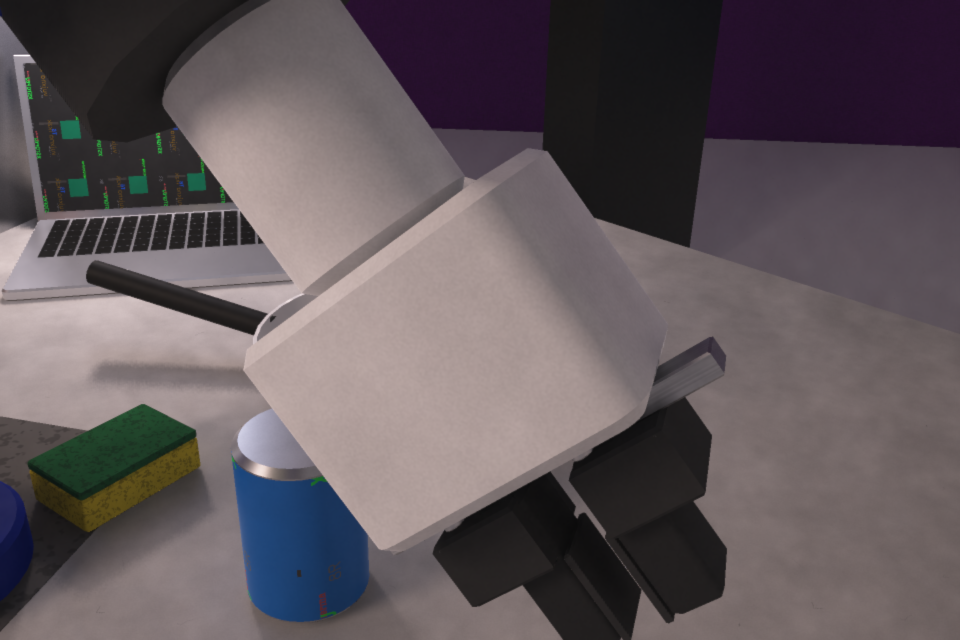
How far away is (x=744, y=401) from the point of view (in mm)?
776

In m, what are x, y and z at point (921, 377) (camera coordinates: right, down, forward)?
(0.391, 0.051, 0.820)

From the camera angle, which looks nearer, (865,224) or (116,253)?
(116,253)

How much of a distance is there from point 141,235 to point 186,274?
0.424 ft

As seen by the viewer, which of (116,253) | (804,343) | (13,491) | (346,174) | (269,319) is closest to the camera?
(346,174)

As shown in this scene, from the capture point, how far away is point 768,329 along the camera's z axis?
89.7cm

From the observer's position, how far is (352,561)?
53.7 cm

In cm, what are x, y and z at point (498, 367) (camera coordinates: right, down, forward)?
(0.4, 0.9, 17.7)

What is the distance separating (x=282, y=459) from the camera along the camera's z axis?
50.0 cm

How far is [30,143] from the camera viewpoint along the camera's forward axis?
1057 mm

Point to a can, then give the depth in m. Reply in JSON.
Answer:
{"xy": [294, 528], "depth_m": 0.505}

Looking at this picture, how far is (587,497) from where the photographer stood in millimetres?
196

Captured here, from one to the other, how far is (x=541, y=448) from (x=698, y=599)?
0.054m

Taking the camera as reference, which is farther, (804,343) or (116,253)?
(116,253)

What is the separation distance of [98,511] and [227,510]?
0.269 feet

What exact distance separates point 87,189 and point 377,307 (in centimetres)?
101.5

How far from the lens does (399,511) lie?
19.4cm

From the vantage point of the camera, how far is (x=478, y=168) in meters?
3.397
